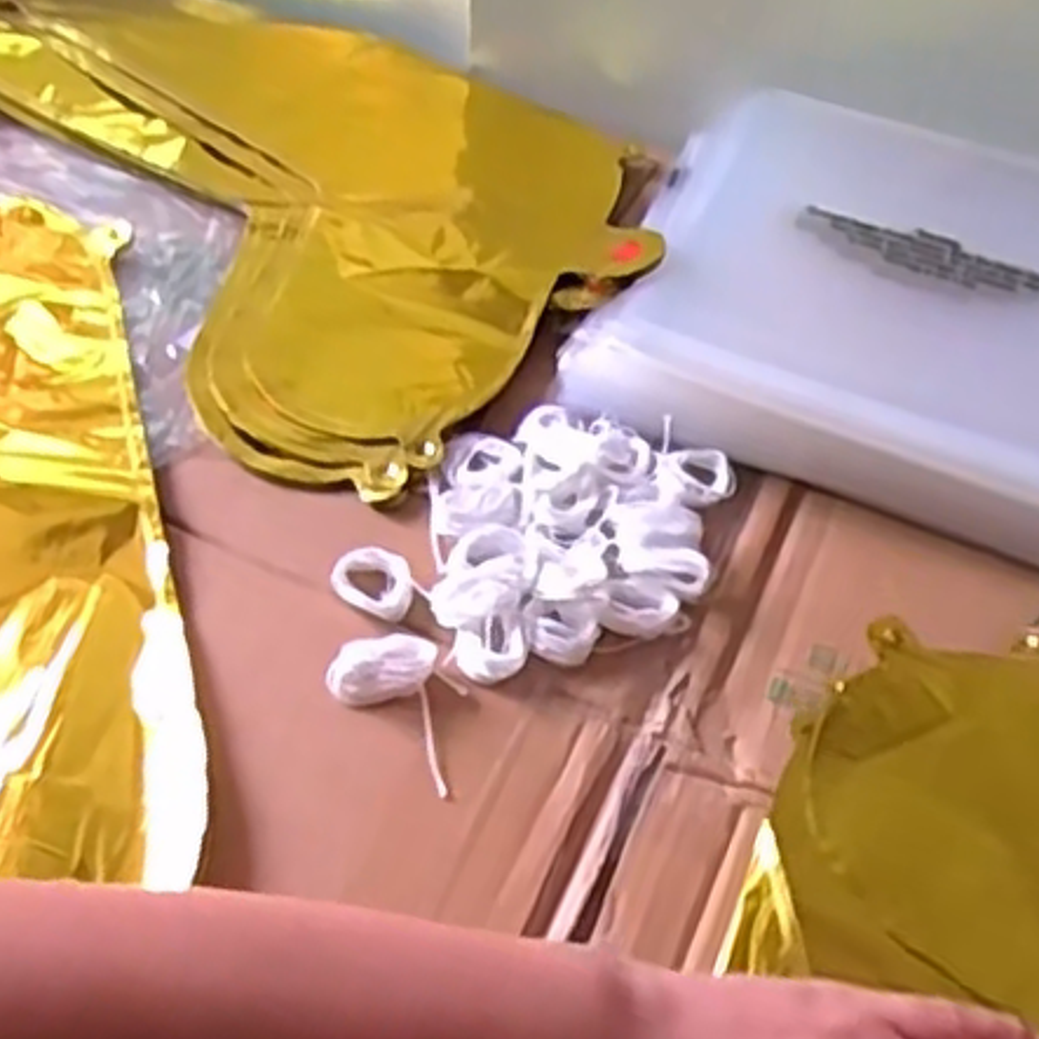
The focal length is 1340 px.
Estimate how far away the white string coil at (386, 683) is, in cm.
44.2
